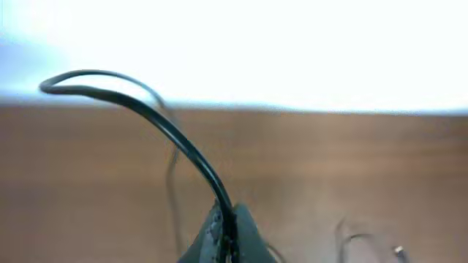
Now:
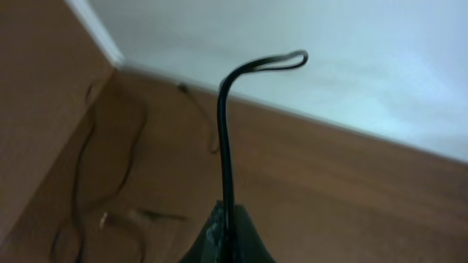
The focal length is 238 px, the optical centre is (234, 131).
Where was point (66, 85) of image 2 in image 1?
out of view
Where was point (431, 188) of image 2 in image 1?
[229, 134]
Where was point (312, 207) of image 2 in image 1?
[98, 198]
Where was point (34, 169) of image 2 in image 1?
out of view
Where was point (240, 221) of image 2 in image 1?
on the gripper
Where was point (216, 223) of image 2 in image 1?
on the gripper
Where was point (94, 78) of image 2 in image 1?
out of view
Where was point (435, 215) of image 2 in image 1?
[235, 159]
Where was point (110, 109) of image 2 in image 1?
out of view
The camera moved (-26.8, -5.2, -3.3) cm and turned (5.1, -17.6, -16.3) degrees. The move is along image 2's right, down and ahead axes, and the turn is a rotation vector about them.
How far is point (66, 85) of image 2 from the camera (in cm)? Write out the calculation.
In image 1: out of view, so can't triangulate
Depth by eye ≈ 46.2 cm
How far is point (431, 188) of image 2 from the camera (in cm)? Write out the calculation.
In image 1: (229, 134)
Lens distortion: small
Corrected for the turn = (229, 134) rotated by (-5.1, 17.6, 16.3) degrees = (299, 165)
Parallax in x = 299 - 431 = -132 px
Pixels from centre = 299 - 234 = 65 px
Depth = (focal length * move right - pixels from centre * move ahead) / parallax = (238 * (-26.8) - 65 * (-3.3)) / (-132) = (-6378.4 - (-214.5)) / (-132) = -6163.9 / (-132) = 46.7 cm
